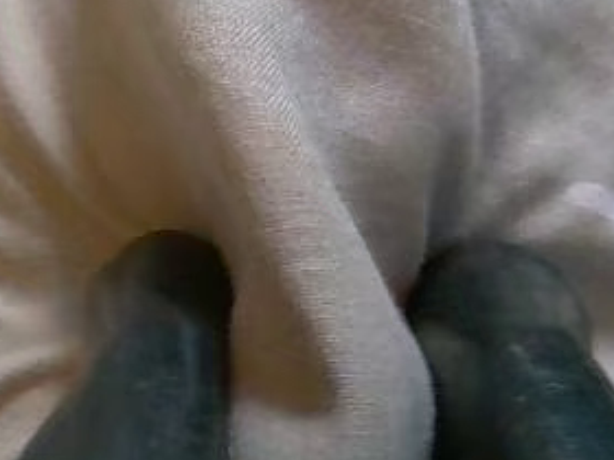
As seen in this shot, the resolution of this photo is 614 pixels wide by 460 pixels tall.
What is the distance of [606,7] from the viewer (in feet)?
0.327

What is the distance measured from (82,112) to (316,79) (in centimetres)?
3.8

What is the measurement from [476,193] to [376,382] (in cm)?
3.3

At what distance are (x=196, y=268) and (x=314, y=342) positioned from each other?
15 millimetres

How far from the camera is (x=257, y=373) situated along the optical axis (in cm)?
7.1

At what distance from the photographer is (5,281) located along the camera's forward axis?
0.116 metres

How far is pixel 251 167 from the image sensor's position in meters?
0.072

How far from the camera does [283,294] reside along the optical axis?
70mm

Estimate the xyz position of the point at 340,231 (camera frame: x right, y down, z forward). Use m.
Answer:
(0.003, 0.000, 0.072)

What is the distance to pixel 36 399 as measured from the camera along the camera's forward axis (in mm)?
104

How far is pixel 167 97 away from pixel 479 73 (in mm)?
31

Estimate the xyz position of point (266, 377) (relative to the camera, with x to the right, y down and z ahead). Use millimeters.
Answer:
(-3, 12, 70)

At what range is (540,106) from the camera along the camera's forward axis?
0.098 metres

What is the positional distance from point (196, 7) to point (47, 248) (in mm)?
49

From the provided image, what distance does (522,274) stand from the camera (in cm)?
8.2

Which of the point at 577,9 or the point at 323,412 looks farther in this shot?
the point at 577,9

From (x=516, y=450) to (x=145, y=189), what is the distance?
48 mm

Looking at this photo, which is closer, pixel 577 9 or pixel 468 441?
pixel 468 441

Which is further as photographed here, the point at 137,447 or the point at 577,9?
the point at 577,9

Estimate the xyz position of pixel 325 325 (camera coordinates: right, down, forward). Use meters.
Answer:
(0.001, 0.007, 0.069)

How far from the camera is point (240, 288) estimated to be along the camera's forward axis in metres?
0.074
